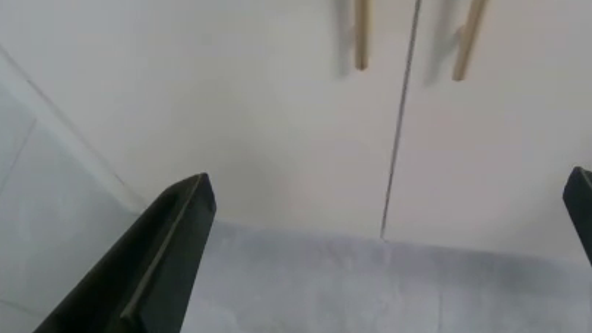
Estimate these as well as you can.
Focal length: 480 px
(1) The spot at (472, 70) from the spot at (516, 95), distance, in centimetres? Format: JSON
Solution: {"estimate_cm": 5.4}
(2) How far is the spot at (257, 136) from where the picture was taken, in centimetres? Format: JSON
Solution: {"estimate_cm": 57.0}
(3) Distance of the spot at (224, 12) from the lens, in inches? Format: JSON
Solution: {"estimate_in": 16.2}
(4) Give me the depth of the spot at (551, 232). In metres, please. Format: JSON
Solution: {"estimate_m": 0.645}
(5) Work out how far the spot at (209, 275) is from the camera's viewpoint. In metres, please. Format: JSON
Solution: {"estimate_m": 0.915}
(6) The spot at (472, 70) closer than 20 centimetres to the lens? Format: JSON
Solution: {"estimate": false}
